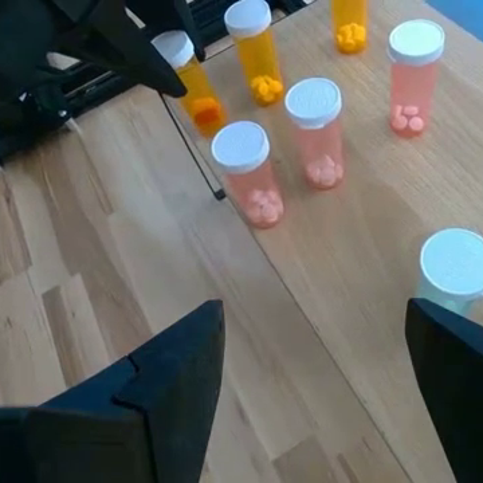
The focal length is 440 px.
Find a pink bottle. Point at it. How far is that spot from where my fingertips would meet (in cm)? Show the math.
Where the fingertips would meet: pixel (323, 316), depth ≈ 10.9 cm
Pink bottle: pixel (416, 38), depth ≈ 21.2 cm
Forward = object depth - fingertip depth = 21.2 - 10.9 = 10.3 cm
Right of the fingertips ≈ 5.6 cm
Down from the fingertips ≈ -11.8 cm
Total distance = sqrt(forward^2 + right^2 + down^2) = sqrt(10.3^2 + 5.6^2 + (-11.8)^2) = 16.6 cm
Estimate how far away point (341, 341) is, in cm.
21.1
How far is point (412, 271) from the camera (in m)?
0.220
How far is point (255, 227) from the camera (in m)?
0.249
